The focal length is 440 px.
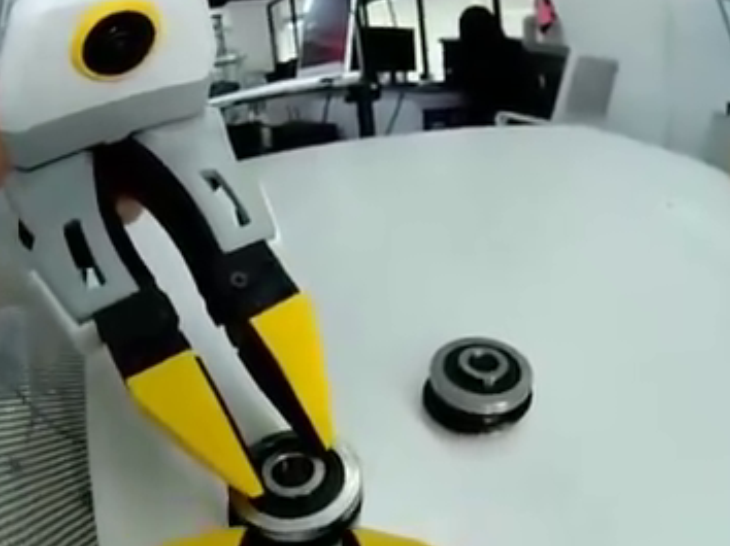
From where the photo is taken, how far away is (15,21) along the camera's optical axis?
0.06m

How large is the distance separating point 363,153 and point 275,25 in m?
4.83

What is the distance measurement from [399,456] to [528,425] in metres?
0.06

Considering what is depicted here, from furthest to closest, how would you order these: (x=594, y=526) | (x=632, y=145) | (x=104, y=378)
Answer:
(x=632, y=145)
(x=104, y=378)
(x=594, y=526)

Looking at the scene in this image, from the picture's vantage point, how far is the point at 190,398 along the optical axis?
10.8cm

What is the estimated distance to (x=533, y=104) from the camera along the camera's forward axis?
6.682 feet

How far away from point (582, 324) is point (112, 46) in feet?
0.80

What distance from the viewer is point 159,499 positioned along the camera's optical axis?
0.415ft

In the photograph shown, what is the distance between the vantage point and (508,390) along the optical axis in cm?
15.5

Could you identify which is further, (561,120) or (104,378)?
(561,120)

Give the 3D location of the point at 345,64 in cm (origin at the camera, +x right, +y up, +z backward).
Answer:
(-2.3, 35.9, -69.2)

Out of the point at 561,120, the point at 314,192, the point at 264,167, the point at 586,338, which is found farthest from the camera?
the point at 561,120

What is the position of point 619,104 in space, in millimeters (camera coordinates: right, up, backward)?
(1421, 942, -1978)

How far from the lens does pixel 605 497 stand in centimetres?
12.5

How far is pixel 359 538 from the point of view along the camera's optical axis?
9.4 cm

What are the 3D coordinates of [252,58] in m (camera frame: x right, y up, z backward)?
(-1.190, 2.484, -4.452)

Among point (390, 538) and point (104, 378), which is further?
point (104, 378)

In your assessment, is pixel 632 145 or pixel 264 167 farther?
pixel 632 145

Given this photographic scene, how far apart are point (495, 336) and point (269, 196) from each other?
31.0 centimetres

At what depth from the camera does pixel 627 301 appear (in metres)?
0.25

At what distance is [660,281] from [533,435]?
202 millimetres

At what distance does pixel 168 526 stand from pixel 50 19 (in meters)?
0.15

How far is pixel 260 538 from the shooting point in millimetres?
107
